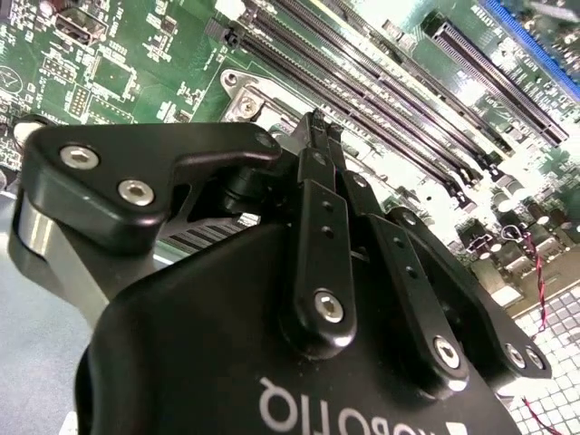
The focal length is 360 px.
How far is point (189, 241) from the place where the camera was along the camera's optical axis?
0.23 metres

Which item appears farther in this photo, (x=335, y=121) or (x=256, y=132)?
(x=335, y=121)

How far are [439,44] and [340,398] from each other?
0.14 m

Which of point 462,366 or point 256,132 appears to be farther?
point 256,132

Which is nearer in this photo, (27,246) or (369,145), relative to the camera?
(27,246)

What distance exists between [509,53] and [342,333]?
0.502ft

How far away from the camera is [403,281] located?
3.49 inches

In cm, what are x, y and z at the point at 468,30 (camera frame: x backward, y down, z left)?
(-14.8, -7.8, -7.5)

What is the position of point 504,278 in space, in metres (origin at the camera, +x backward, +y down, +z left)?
(-0.213, 0.037, -0.130)

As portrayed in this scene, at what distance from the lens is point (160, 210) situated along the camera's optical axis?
0.07 m

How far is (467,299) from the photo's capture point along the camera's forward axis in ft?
0.34

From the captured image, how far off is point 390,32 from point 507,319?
4.63 inches

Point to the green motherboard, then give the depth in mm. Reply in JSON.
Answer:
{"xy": [117, 63], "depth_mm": 156}

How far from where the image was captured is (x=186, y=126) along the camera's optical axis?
4.04 inches

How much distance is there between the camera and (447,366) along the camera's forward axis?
72 millimetres

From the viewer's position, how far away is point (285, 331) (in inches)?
2.71

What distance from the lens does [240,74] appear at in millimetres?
158
